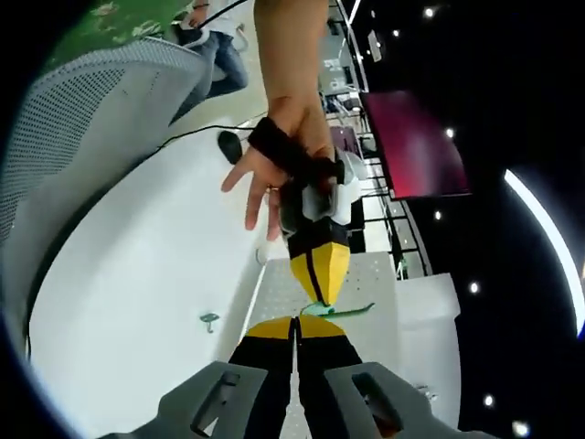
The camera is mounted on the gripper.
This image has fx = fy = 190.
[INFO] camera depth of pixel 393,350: 0.292 m
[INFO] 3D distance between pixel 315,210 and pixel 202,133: 0.361 m
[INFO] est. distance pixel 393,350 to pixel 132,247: 0.490 m
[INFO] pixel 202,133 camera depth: 0.360 m
